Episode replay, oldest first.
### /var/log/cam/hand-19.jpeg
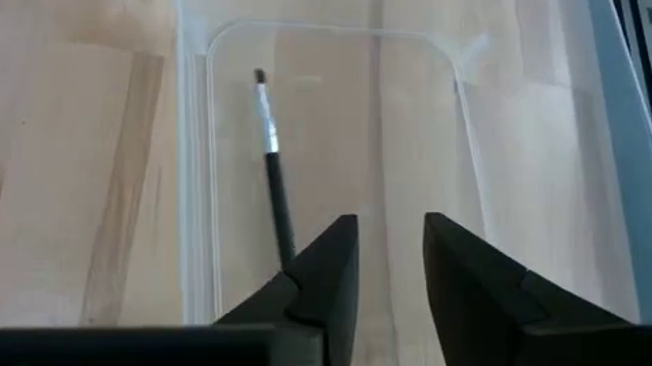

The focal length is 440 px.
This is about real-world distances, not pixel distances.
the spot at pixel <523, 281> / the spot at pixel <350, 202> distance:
4.6in
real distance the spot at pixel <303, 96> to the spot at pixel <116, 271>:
3.9in
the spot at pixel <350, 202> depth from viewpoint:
7.3in
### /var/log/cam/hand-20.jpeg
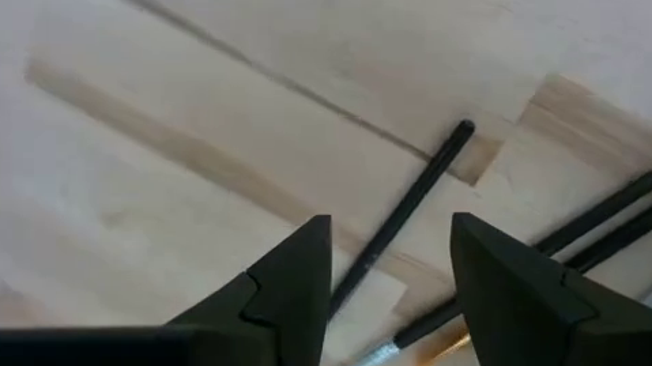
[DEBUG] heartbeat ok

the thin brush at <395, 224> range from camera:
6.0in
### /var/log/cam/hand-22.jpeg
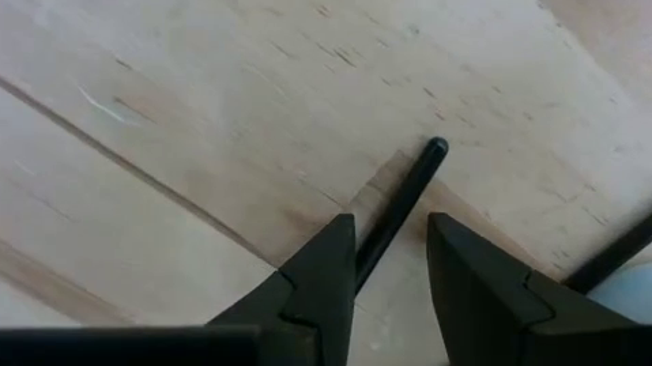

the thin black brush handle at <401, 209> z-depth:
4.2in
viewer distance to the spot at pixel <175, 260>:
4.6in
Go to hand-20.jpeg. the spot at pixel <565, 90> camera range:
5.1in
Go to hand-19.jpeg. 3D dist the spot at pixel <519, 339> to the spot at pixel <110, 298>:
5.6in
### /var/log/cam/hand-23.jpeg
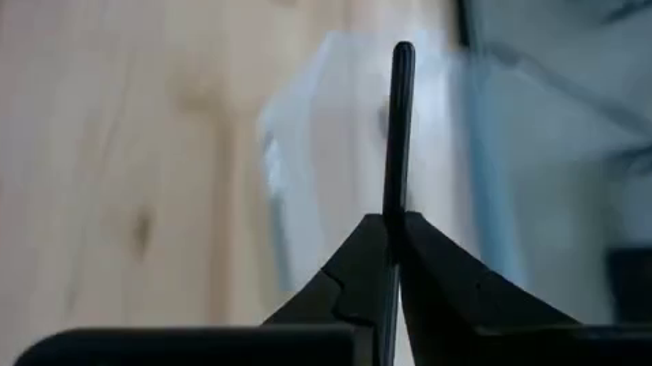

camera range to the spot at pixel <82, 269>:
8.6in
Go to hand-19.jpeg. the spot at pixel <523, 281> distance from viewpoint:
2.8in
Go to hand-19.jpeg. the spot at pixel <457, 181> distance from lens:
7.8in
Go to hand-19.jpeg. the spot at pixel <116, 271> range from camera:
6.4in
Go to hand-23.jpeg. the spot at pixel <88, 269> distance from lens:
8.7in
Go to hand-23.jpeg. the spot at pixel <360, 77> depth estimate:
13.5in
